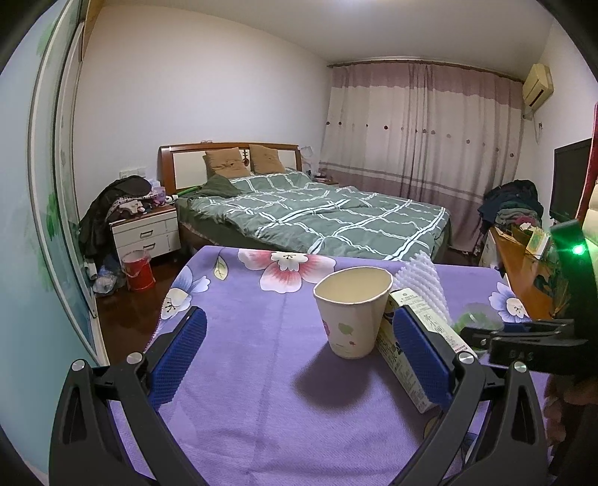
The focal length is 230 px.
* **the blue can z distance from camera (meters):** Not in this picture
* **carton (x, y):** x=397, y=358
